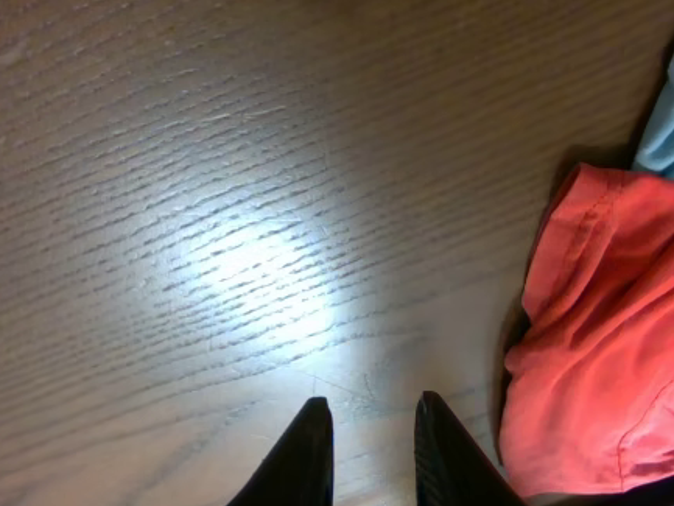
How far from the camera would you say point column 14, row 203 is, in millimetres?
Answer:
175 millimeters
Which of the two, point column 554, row 190 or point column 5, row 55, is further from the camera?
Answer:
point column 554, row 190
Point column 175, row 158 vs point column 430, row 436: how much deeper into the scene is the first, in millimetres?
Answer:
101 millimeters
How far apart, point to point, are point column 175, row 158 and point column 279, row 335, in millimetres?
Answer:
87 millimeters
How far away from the viewer does point column 279, row 335 sit, in millimetres?
Answer:
220 millimeters
Depth of point column 148, row 42 from the viewer, in millimetres?
Answer:
157 millimeters
